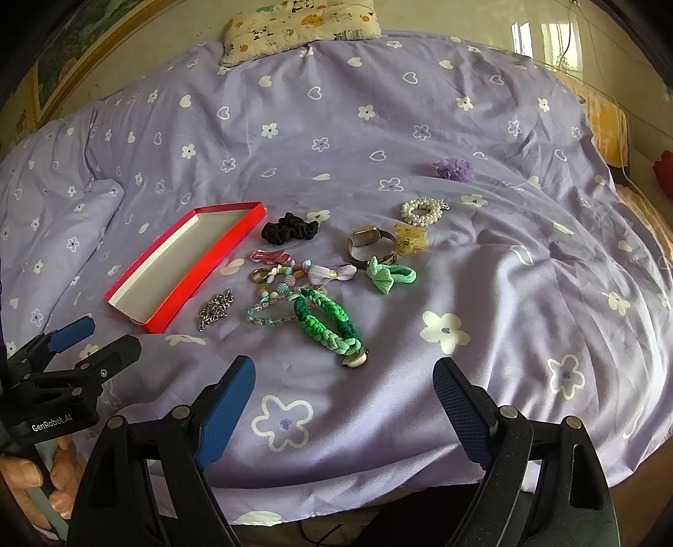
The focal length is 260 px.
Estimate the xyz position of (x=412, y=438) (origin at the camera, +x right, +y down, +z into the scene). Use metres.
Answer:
(0.046, 0.097, 0.144)

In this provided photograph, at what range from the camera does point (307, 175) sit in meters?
0.490

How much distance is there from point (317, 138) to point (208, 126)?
300mm

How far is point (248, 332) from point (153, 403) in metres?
0.116

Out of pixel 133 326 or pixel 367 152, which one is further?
pixel 367 152

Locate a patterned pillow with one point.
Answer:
(301, 25)

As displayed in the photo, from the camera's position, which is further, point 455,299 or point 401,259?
point 401,259

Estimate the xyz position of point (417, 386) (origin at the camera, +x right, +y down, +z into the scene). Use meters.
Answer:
(0.052, 0.068, 0.165)

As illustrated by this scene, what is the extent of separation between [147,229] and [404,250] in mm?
618

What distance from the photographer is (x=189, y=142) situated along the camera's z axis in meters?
0.532

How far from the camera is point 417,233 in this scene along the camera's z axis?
282mm

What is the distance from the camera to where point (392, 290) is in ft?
0.806

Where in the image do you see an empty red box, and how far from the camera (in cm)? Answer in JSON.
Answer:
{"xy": [184, 261], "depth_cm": 38.5}

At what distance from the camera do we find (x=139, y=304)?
1.055ft

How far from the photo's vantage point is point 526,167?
1.456 ft

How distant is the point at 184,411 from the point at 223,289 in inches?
9.85

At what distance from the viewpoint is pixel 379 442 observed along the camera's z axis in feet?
0.486

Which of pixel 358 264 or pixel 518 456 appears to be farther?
pixel 358 264

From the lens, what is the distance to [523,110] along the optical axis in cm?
40.6
